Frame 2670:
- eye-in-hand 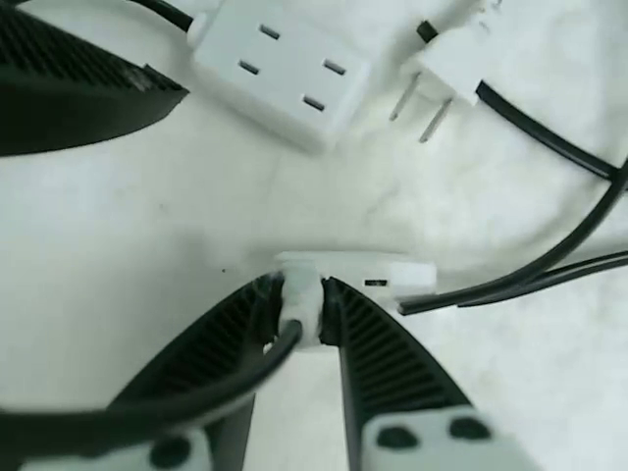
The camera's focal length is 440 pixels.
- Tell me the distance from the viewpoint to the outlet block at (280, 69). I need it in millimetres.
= 131
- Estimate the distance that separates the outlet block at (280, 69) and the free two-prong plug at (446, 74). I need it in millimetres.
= 52
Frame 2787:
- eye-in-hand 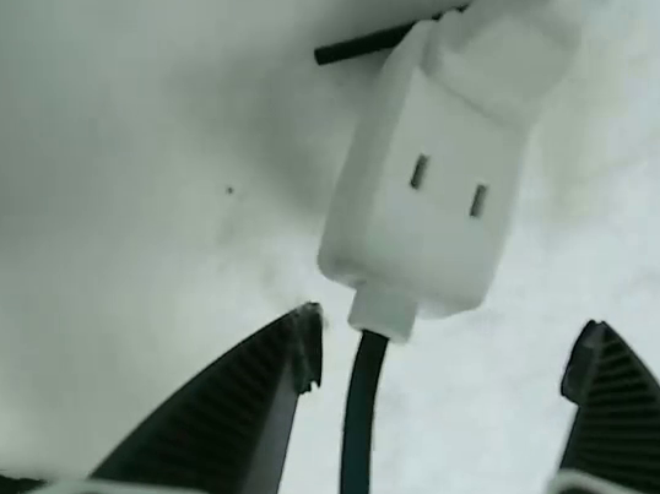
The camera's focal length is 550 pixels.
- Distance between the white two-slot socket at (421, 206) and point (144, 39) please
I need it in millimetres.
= 68
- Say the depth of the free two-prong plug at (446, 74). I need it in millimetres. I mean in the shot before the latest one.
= 139
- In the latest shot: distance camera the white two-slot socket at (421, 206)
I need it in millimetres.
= 98
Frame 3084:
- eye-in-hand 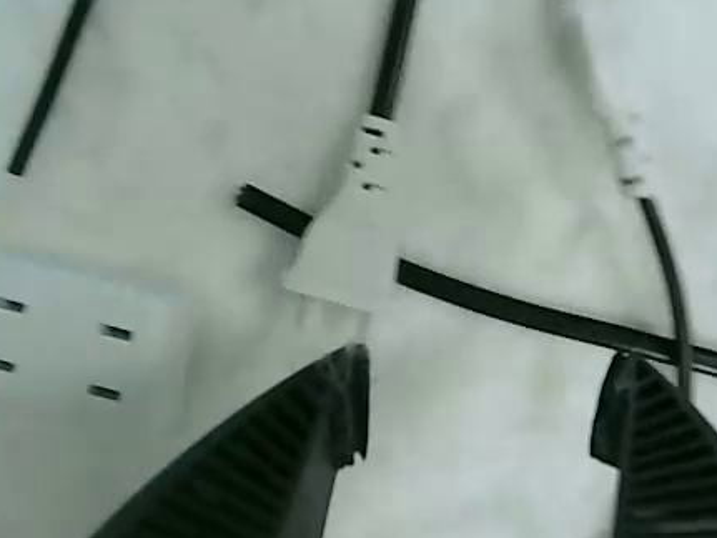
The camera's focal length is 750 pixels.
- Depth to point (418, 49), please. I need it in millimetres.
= 153
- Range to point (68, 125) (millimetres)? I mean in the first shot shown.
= 88
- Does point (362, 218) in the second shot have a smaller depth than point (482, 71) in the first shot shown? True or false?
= true
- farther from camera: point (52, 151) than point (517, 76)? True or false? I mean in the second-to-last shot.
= true
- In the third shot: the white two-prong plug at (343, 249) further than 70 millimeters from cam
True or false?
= true
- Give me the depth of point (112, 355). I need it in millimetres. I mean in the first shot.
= 146
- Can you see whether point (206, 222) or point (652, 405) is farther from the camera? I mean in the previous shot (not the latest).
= point (206, 222)
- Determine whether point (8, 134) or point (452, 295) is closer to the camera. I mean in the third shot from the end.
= point (8, 134)
